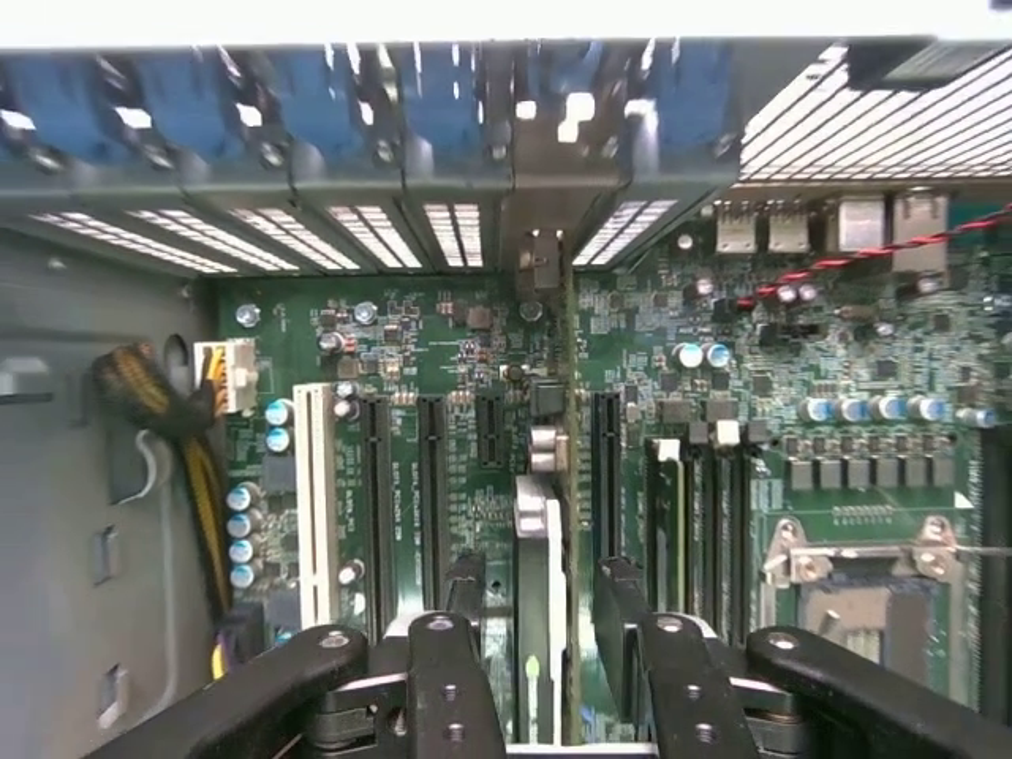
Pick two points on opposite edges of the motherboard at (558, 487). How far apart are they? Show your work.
Real size: about 27.4 cm
Opposite edges: (230, 520), (980, 446)
Apparent size = sqrt((980 - 230)^2 + (520 - 446)^2) = 754 px
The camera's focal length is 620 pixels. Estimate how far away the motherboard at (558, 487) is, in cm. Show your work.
Distance from the camera = focal length * real size / apparent size = 620 * 27.4 / 754 = 22.5 cm
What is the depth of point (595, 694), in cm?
22.8
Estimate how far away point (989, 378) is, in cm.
22.7
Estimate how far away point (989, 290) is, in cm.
22.6
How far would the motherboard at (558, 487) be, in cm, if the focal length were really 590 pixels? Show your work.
Distance from the camera = focal length * real size / apparent size = 590 * 27.4 / 754 = 21.4 cm
